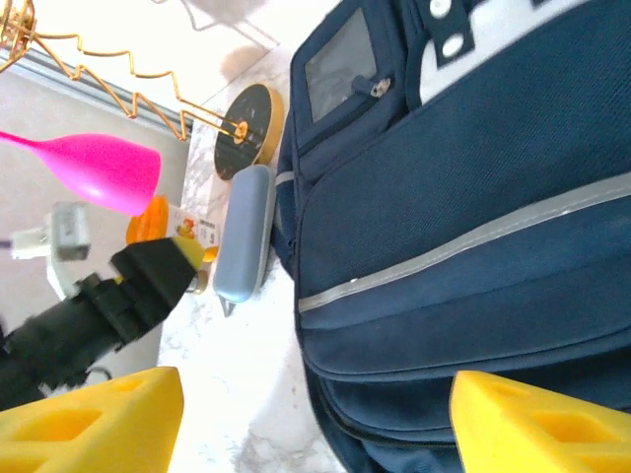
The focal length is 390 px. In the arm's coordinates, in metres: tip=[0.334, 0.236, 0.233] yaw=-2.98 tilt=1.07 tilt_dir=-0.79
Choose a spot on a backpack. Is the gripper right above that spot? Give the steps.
Backpack: pixel (452, 236)
Spot straight below the gripper: (507, 388)
Gap right in the image ~ -0.018 m
Gap up in the image ~ 0.075 m
Image right, in the arm's axes = (cos(yaw), sin(yaw)) = (cos(-2.98), sin(-2.98)) = (-0.987, -0.161)
Image up, in the arm's axes = (-sin(yaw), cos(yaw)) = (0.161, -0.987)
Move = gap right * image right + gap up * image up = -0.018 * (-0.987, -0.161) + 0.075 * (0.161, -0.987) = (0.030, -0.071) m
Goal = tip + move = (0.334, 0.236) + (0.030, -0.071) = (0.364, 0.165) m
Distance to move = sqrt(0.030**2 + (-0.071)**2) = 0.077 m
Lined up (within 0.02 m)? 0.077 >= 0.02, so no
